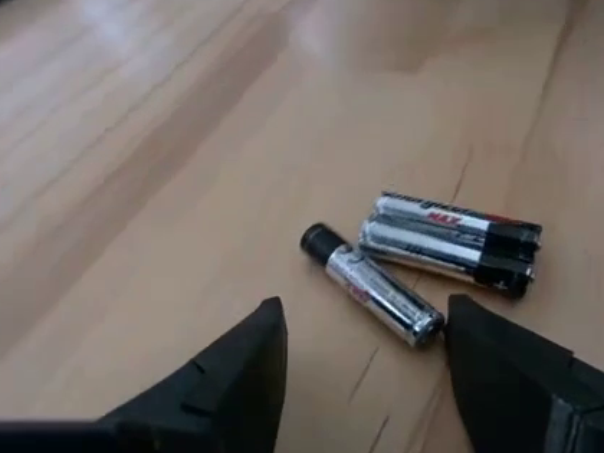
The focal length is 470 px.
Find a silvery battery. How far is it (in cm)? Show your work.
Pixel: (511, 236)
Opposite edges: (374, 207), (539, 244)
Size in the image = √((539 - 374)² + (244 - 207)²) = 169 px
Physical size ≈ 3.9 cm
Depth = focal length · physical size / size in the image = 470 · 3.9 / 169 = 10.8 cm
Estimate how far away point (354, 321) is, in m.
0.105
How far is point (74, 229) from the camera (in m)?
0.142
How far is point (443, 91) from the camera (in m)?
0.154
